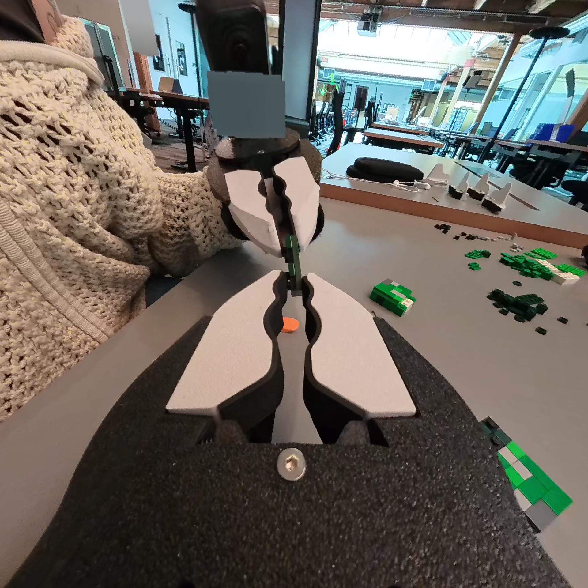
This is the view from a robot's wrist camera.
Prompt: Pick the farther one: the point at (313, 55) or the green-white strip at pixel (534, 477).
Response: the point at (313, 55)

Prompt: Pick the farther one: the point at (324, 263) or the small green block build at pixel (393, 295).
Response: the point at (324, 263)

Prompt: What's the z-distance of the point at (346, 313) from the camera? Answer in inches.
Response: 3.8 in

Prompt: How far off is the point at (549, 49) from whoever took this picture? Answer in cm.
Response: 481.7 cm

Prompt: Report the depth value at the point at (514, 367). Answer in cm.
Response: 22.7 cm

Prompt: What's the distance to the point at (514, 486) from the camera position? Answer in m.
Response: 0.135 m

